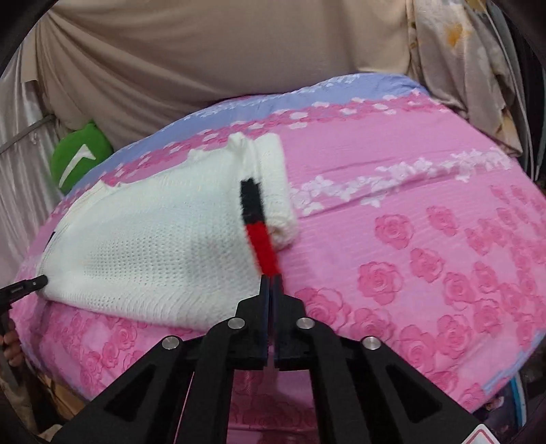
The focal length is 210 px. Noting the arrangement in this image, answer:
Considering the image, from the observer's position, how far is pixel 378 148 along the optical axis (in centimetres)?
24.8

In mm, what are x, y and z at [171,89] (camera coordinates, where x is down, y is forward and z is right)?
(-470, 537, -350)

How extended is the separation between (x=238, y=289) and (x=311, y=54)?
66.8cm

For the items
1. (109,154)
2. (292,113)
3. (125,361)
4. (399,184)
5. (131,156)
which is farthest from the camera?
(109,154)

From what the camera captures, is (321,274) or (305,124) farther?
(305,124)

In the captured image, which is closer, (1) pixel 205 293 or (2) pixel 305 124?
(1) pixel 205 293

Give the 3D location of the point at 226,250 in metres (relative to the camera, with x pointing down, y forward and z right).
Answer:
(0.016, 0.146, -0.034)

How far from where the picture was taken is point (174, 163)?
0.366 meters

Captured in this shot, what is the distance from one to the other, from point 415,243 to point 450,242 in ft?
0.125

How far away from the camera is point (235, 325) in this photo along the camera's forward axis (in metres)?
0.075

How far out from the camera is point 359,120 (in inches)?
12.81

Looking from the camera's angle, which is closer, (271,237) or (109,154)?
(271,237)

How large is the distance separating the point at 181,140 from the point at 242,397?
532mm

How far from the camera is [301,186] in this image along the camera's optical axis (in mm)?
221

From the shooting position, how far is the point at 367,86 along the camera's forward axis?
43.0 cm

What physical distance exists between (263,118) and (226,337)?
1.474 feet

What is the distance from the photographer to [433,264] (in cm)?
12.7

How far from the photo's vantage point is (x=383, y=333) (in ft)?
0.355

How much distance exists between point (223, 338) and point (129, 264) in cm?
14.7

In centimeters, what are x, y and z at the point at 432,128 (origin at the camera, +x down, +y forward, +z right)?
(-18.0, 26.9, 28.6)

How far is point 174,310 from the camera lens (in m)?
0.132

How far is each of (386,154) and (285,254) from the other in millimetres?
192

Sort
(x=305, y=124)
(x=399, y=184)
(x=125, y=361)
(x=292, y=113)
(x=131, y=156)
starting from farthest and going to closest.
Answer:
(x=131, y=156), (x=292, y=113), (x=305, y=124), (x=399, y=184), (x=125, y=361)
